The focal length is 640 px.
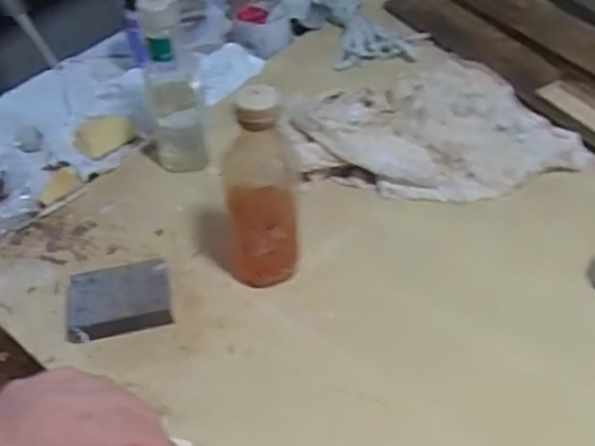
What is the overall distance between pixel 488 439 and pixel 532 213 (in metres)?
0.27

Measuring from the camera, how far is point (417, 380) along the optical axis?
1.855ft

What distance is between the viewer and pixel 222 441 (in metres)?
0.53

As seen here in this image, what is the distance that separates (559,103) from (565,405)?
1.425 feet

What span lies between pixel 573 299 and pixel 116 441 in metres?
0.45

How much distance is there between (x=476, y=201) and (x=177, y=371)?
371 mm

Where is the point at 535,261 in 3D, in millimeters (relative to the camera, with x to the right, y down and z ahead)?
(239, 40, 654)

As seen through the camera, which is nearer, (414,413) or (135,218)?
(414,413)

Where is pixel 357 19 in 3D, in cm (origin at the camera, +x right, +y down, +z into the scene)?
(8.4, -28.7, 93.2)

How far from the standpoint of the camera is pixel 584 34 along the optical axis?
0.88 m

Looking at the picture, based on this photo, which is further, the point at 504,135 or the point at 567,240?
the point at 504,135

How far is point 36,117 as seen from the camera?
33.92 inches

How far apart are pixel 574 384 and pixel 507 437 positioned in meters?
0.08

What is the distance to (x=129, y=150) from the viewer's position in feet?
2.68

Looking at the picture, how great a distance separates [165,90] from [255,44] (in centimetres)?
25.1

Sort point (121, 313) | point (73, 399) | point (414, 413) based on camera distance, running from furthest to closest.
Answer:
point (121, 313) > point (414, 413) > point (73, 399)

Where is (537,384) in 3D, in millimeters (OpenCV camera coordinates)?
(205, 139, 550)

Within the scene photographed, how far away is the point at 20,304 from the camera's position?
2.123 ft

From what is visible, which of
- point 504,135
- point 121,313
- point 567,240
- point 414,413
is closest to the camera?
point 414,413

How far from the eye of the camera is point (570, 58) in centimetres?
86.2

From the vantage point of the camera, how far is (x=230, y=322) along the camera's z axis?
24.50 inches

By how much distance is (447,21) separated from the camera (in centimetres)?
101.7

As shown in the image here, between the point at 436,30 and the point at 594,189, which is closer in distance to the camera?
the point at 594,189
